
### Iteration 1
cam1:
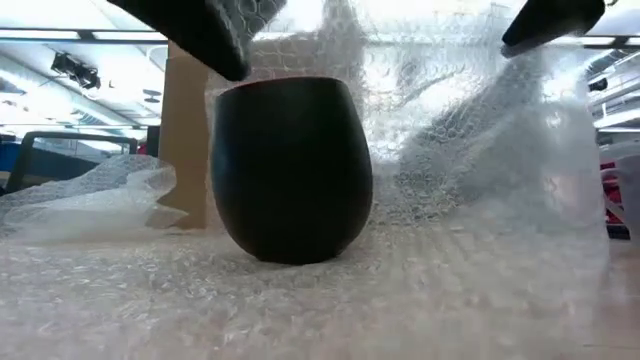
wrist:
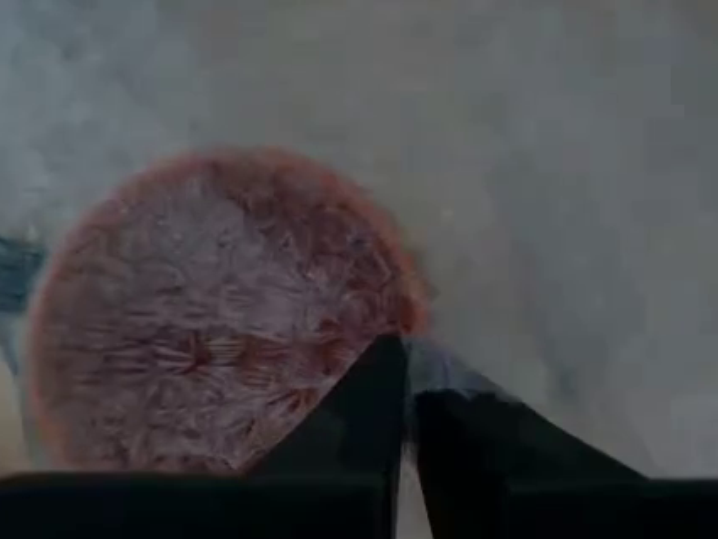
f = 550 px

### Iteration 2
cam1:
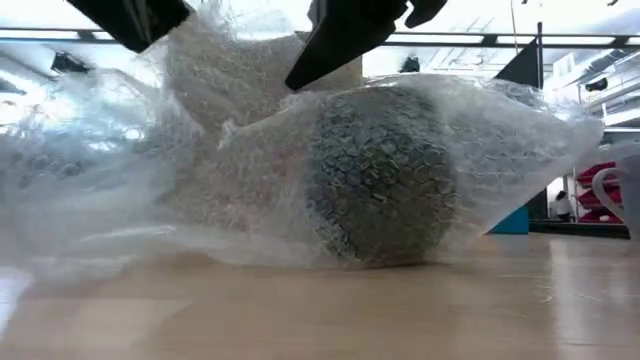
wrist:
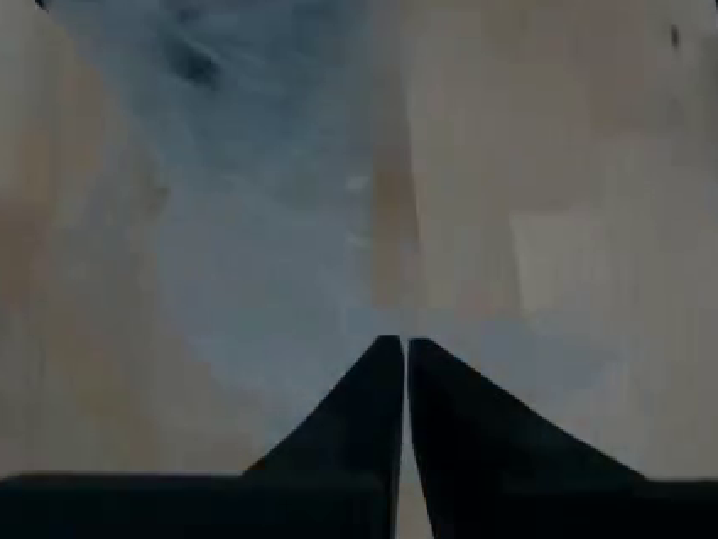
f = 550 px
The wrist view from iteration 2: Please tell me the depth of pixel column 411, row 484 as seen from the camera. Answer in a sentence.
The z-distance from the camera to pixel column 411, row 484 is 22.6 centimeters.

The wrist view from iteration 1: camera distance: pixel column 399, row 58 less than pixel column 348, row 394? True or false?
false

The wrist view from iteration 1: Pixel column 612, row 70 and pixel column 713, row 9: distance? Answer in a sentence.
In the real scene, pixel column 612, row 70 and pixel column 713, row 9 are separated by 4.3 centimeters, point to point.

